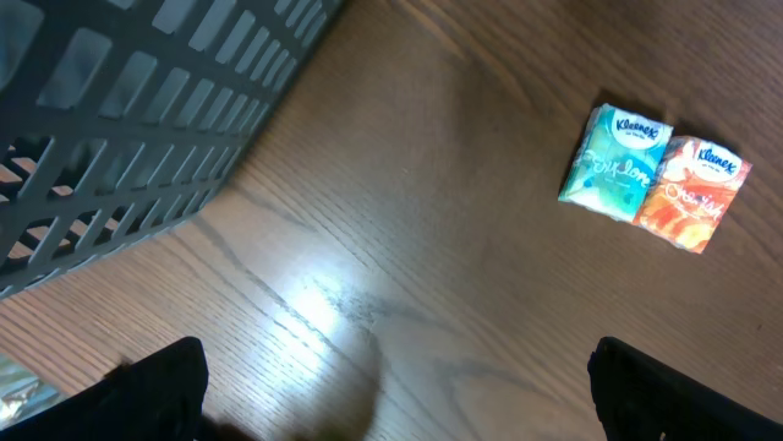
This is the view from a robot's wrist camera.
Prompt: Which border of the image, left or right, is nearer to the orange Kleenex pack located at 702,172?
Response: right

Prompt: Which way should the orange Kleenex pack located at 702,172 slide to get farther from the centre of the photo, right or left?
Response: right

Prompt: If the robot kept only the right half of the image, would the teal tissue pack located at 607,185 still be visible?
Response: yes

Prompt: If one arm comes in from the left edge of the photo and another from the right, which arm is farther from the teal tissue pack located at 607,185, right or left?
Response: left

